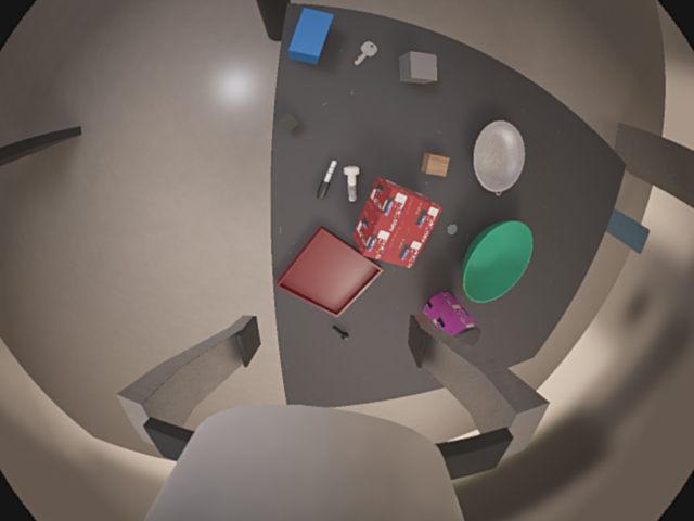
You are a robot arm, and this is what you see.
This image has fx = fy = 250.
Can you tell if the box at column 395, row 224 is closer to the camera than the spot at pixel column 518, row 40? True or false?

True

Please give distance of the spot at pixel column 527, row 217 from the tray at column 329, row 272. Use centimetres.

41.6 cm

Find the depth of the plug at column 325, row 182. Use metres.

0.312 m

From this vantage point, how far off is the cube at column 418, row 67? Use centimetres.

23.1 cm

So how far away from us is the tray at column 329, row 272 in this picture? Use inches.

15.6 in

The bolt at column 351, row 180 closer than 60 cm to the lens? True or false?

True

